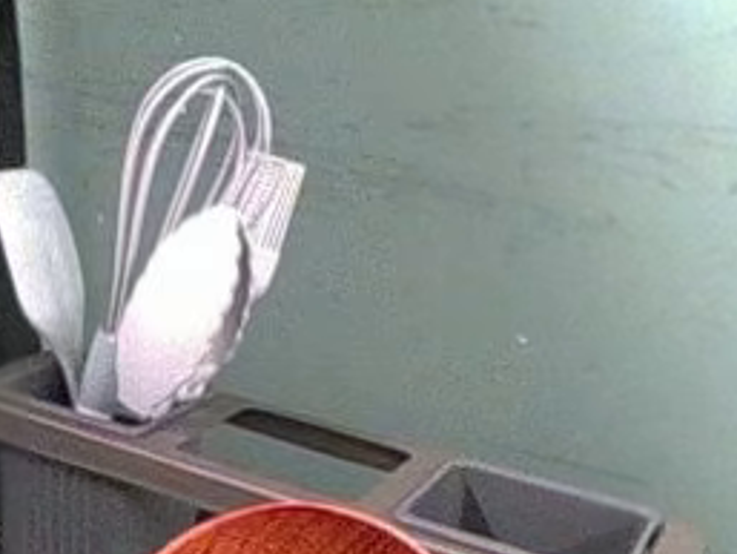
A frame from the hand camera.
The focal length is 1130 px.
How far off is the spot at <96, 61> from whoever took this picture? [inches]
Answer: ~39.8 in
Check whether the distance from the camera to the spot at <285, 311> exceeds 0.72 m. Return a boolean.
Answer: true
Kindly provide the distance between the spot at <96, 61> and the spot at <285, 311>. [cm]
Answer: ~28.8 cm
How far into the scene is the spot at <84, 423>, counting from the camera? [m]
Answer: ~0.355 m
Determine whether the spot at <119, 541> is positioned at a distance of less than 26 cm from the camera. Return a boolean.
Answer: false
